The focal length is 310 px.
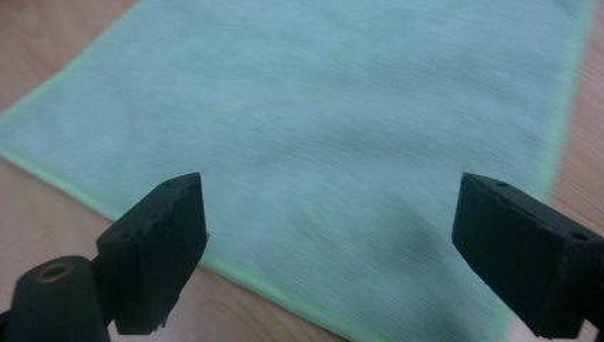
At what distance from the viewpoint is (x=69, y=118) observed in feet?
0.576

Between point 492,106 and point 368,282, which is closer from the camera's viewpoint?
point 368,282

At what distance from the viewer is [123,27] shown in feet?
0.676

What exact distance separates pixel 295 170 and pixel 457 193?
2.86 inches

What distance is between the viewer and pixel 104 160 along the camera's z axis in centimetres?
16.2

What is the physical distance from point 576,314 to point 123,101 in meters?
0.208

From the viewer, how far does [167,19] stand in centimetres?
20.5

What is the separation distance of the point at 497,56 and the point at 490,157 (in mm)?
60

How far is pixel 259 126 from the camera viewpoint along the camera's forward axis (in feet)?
0.517

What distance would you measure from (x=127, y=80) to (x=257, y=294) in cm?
14.8

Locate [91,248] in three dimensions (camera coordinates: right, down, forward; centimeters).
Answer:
(-9.7, 3.6, 14.2)

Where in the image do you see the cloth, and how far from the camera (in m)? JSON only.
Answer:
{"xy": [342, 128], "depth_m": 0.152}

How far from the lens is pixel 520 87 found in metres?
0.152

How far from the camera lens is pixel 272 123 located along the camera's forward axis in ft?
0.517

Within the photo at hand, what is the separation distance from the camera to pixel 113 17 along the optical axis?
21.3 centimetres

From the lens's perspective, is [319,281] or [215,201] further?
[215,201]

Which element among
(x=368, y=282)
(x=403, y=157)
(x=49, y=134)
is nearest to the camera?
(x=368, y=282)

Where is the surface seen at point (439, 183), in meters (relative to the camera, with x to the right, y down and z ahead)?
(0.061, 0.006, 0.137)
